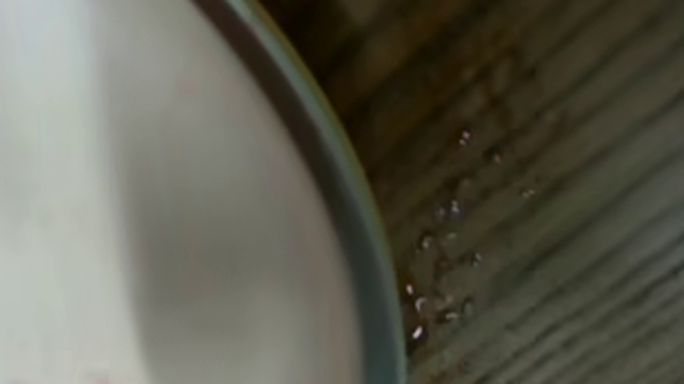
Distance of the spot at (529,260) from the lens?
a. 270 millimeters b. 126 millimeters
b
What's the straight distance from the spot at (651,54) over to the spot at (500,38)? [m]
0.021 meters
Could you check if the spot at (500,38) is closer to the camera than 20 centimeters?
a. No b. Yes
b
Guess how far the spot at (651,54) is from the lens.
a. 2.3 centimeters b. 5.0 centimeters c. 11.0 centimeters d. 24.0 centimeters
c
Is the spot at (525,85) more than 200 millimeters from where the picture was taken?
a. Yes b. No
b
